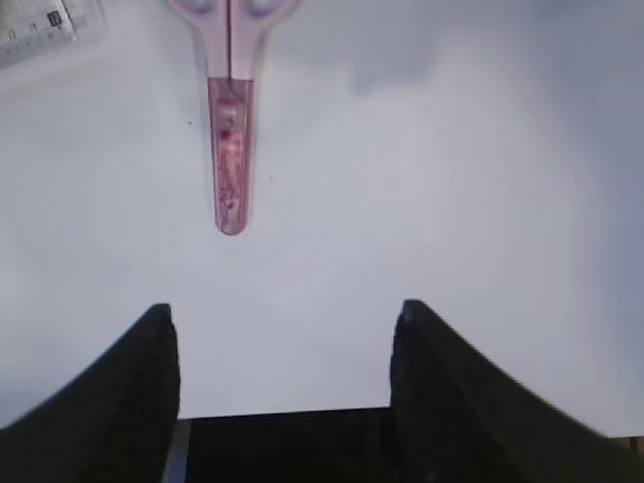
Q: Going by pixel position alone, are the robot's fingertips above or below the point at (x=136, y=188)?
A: Below.
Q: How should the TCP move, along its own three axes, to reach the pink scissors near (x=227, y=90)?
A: Left 1.9 centimetres, then up 2.3 centimetres, then forward 12.0 centimetres.
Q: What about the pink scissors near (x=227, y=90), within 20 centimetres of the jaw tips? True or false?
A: True.
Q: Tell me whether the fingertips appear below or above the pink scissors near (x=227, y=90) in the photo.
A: Below.
